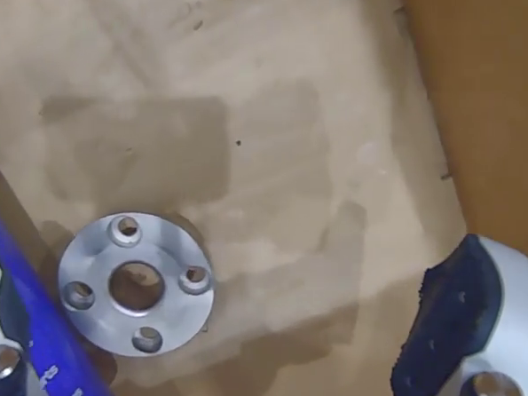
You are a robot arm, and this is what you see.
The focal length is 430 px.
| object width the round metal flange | 5.5 centimetres |
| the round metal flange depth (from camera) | 15.3 centimetres |
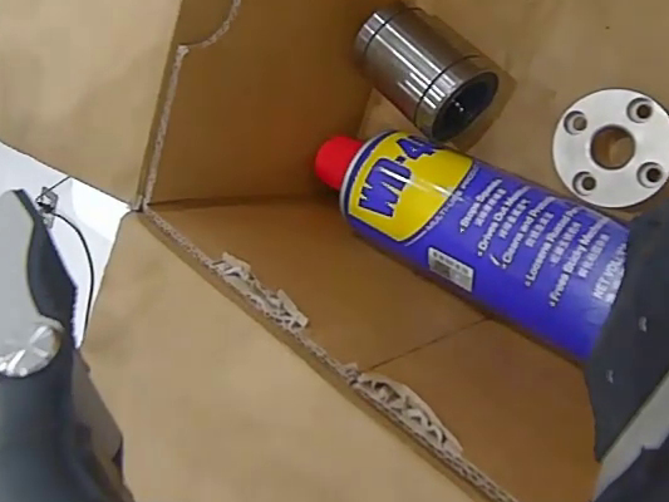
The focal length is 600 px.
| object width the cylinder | 5.0 centimetres |
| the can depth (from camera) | 28.0 centimetres |
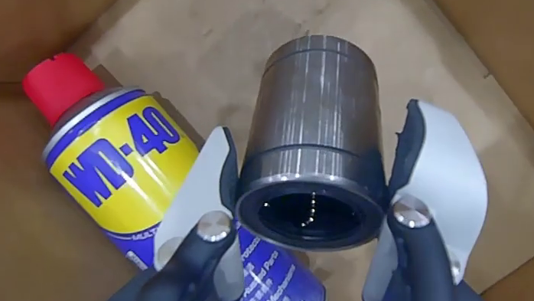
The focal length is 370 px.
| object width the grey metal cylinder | 4.2 centimetres |
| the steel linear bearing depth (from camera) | 11.6 centimetres |
